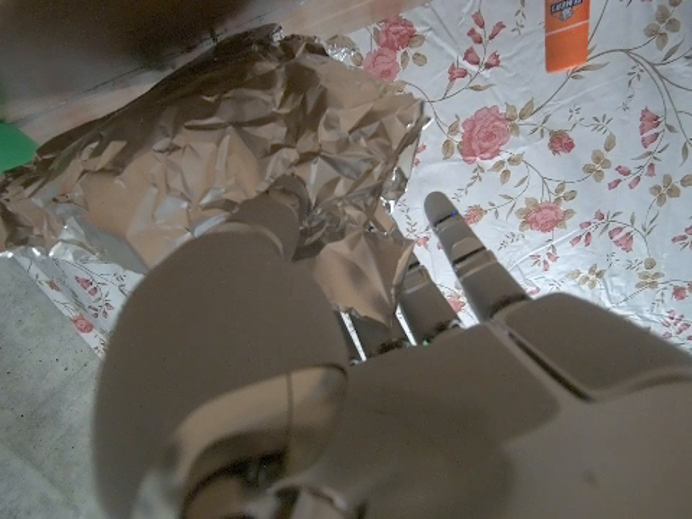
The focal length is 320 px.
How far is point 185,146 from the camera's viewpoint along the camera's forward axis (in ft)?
0.43

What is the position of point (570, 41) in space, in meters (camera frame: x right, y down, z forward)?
(0.162, -0.145, 0.236)

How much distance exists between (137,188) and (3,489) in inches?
42.27

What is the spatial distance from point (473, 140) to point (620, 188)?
26.5cm

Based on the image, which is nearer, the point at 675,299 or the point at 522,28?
the point at 522,28

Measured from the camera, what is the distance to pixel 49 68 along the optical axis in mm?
221

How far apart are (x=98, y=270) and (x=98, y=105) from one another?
516mm

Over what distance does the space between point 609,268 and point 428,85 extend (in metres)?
0.47

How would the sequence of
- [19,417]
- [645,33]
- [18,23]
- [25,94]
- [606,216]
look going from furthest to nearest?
1. [19,417]
2. [606,216]
3. [645,33]
4. [25,94]
5. [18,23]

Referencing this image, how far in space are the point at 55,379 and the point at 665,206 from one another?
4.782 ft

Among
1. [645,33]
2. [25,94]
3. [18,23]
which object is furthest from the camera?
[645,33]

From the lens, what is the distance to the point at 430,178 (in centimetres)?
58.6

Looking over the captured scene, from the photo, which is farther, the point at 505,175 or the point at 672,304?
the point at 672,304

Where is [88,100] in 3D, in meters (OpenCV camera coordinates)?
(-0.276, -0.157, 0.346)

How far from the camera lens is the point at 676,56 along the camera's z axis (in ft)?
1.55

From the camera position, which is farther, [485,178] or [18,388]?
[18,388]

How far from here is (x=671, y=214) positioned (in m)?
0.56

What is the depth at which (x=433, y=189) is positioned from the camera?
0.59 m

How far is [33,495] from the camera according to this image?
78.6 cm

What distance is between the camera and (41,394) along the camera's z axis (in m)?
0.85

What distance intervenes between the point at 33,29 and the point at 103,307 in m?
0.83

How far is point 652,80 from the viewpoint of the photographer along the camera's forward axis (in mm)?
487

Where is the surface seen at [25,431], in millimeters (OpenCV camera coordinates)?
(-810, 400, 796)
